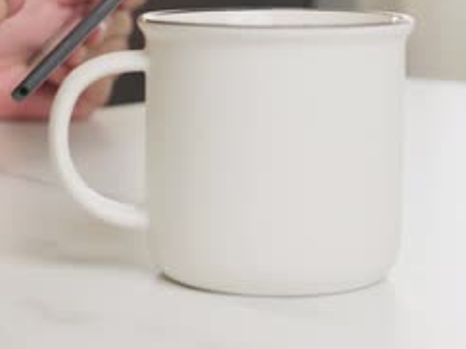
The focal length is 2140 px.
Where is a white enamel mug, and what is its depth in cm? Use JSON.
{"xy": [261, 148], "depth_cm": 72.6}
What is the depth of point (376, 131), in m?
0.740
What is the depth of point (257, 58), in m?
0.726
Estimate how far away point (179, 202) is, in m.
0.739
